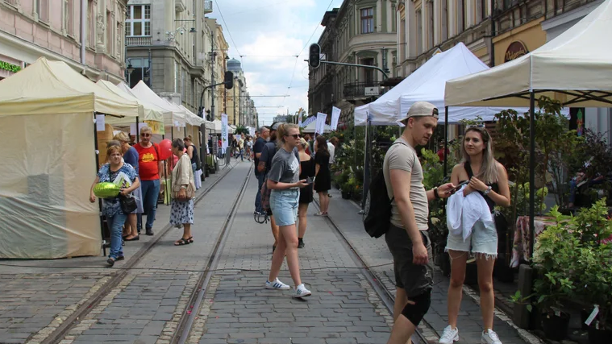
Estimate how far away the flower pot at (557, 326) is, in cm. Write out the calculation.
Endpoints: (552, 311), (553, 340)
Physical size ≈ 22.4 cm
Apparent size = √((553 - 552)² + (340 - 311)²) = 29 px
Focal length ≈ 660 px
Depth = focal length × physical size / apparent size = 660 × 22.4 / 29 = 509.8 cm
